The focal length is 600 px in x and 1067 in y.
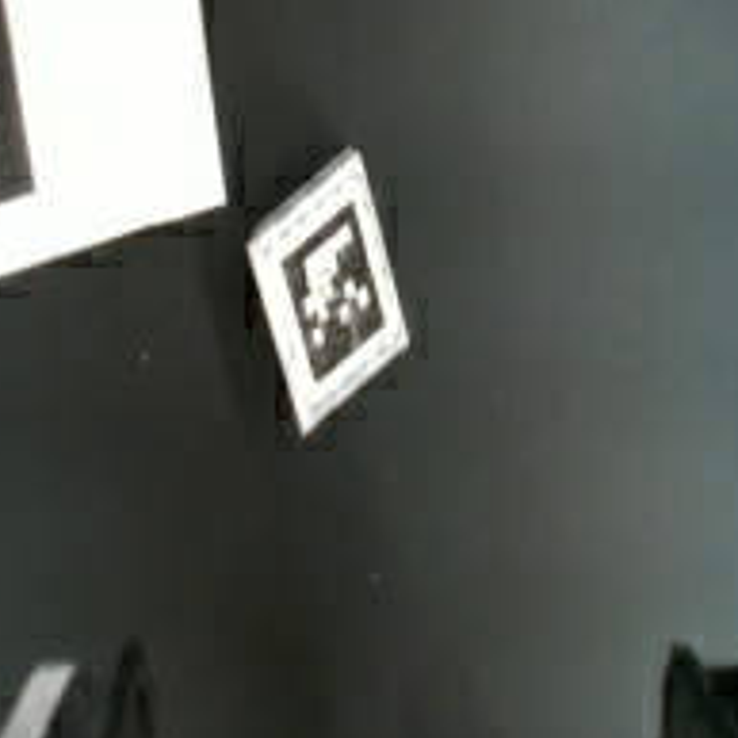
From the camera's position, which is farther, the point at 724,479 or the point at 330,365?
the point at 724,479

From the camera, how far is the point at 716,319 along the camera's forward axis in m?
0.195

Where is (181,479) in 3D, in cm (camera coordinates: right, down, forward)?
(-5.7, 1.9, 18.3)

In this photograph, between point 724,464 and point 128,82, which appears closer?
point 128,82

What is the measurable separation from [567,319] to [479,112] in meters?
0.046

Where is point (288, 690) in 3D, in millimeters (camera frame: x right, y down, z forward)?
(-26, 58, 195)

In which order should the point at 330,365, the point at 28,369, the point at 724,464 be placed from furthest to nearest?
the point at 724,464 → the point at 28,369 → the point at 330,365

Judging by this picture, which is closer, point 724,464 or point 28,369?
point 28,369

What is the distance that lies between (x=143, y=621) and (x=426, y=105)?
123 millimetres

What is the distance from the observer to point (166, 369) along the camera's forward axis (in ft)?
0.587

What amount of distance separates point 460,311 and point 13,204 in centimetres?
12.9

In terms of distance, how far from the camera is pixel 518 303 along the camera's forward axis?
0.188 meters

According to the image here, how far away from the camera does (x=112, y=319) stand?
0.176 meters

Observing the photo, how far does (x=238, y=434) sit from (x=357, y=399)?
3.6 cm

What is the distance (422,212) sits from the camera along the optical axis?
0.596ft

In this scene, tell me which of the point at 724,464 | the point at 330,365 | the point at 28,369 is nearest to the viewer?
the point at 330,365

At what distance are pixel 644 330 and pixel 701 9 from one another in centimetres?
5.7

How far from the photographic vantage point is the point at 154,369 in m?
0.179

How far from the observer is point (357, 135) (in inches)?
6.97

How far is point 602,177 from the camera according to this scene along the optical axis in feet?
0.610

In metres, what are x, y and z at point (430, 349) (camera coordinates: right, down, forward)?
(0.019, -0.003, 0.187)

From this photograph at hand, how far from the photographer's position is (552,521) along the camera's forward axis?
0.649ft

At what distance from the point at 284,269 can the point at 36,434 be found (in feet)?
0.281
